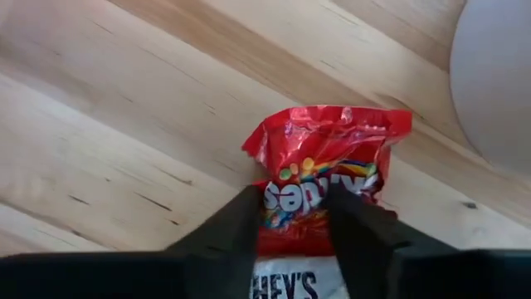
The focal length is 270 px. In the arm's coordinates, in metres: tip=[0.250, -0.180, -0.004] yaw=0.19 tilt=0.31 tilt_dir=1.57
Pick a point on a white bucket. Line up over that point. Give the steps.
White bucket: pixel (498, 83)
Going straight down, the gripper lands at: (296, 195)
Error right in the image ≈ 0.067 m
Error up in the image ≈ 0.042 m
Image right, in the arm's axes = (cos(yaw), sin(yaw)) = (cos(0.19), sin(0.19)) = (0.982, 0.189)
Image up, in the arm's axes = (-sin(yaw), cos(yaw)) = (-0.189, 0.982)
Move = error right · image right + error up · image up = 0.067 · (0.982, 0.189) + 0.042 · (-0.189, 0.982) = (0.058, 0.054) m
Target = tip + move = (0.250, -0.180) + (0.058, 0.054) = (0.308, -0.126) m
Distance to move = √(0.058² + 0.054²) = 0.079 m
Lined up to begin with (within 0.02 m)? 0.079 ≥ 0.02, so no
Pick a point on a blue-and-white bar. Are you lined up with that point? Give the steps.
Blue-and-white bar: pixel (289, 282)
Going straight down, the gripper lands at: (296, 195)
Error right in the image ≈ -0.004 m
Error up in the image ≈ -0.032 m
Image right, in the arm's axes = (cos(yaw), sin(yaw)) = (cos(0.19), sin(0.19)) = (0.982, 0.189)
Image up, in the arm's axes = (-sin(yaw), cos(yaw)) = (-0.189, 0.982)
Move = error right · image right + error up · image up = -0.004 · (0.982, 0.189) + (-0.032) · (-0.189, 0.982) = (0.002, -0.032) m
Target = tip + move = (0.250, -0.180) + (0.002, -0.032) = (0.252, -0.212) m
Distance to move = √(0.002² + (-0.032)²) = 0.032 m
Lined up (within 0.02 m)? 0.032 ≥ 0.02, so no
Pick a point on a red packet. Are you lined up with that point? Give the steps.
Red packet: pixel (328, 154)
Going straight down, the gripper lands at: (296, 195)
Error right in the image ≈ 0.009 m
Error up in the image ≈ 0.018 m
Image right, in the arm's axes = (cos(yaw), sin(yaw)) = (cos(0.19), sin(0.19)) = (0.982, 0.189)
Image up, in the arm's axes = (-sin(yaw), cos(yaw)) = (-0.189, 0.982)
Move = error right · image right + error up · image up = 0.009 · (0.982, 0.189) + 0.018 · (-0.189, 0.982) = (0.005, 0.019) m
Target = tip + move = (0.250, -0.180) + (0.005, 0.019) = (0.255, -0.161) m
Distance to move = √(0.005² + 0.019²) = 0.01965 m
Lined up (within 0.02 m)? 0.01965 < 0.02, so yes
